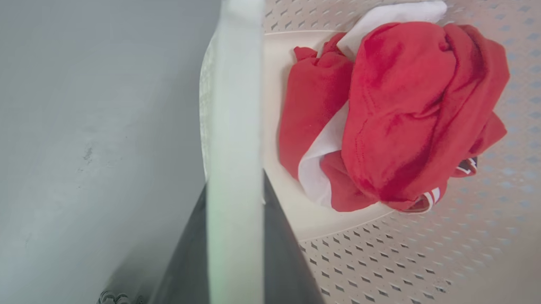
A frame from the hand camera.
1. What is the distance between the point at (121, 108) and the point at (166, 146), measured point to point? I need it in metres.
0.090
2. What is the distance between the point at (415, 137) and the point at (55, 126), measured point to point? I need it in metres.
0.452
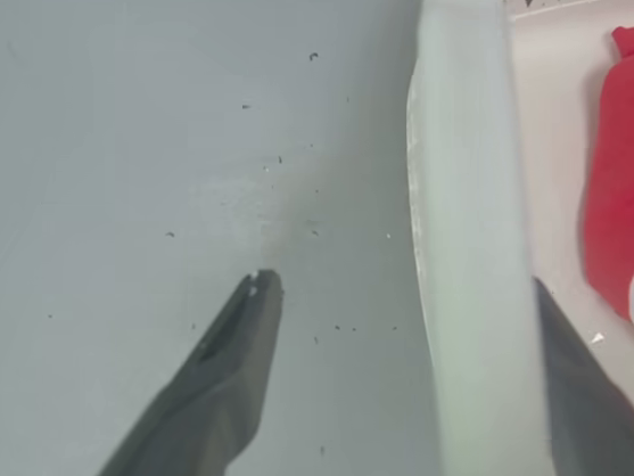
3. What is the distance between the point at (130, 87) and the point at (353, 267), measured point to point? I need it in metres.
0.116
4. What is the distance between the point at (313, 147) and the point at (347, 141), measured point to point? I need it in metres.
0.014
